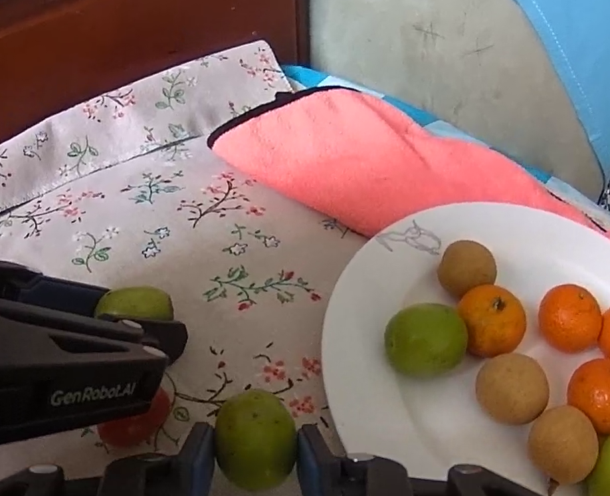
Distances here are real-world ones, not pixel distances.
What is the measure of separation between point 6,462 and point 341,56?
0.45 m

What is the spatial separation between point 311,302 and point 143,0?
11.25 inches

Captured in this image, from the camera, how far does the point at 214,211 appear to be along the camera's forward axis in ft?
0.96

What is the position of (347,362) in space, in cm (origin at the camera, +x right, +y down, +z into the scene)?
(1.7, 4.5, 19.3)

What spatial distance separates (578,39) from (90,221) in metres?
0.35

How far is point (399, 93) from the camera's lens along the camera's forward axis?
1.457 feet

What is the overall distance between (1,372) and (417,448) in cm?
14.4

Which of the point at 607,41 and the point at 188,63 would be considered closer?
the point at 607,41

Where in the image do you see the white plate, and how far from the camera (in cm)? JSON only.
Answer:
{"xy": [365, 284], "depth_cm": 22.4}

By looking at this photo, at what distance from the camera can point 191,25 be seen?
15.50 inches

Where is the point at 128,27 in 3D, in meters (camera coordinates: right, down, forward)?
(-0.135, -0.183, 0.354)

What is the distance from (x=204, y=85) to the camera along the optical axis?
0.40 meters

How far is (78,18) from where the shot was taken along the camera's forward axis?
1.056 ft

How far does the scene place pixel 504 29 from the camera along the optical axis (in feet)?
1.08

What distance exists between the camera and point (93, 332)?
125mm

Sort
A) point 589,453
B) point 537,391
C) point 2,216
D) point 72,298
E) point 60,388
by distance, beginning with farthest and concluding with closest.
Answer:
point 2,216 → point 72,298 → point 537,391 → point 589,453 → point 60,388

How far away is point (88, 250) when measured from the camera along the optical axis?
265 mm

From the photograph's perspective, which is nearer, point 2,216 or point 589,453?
point 589,453
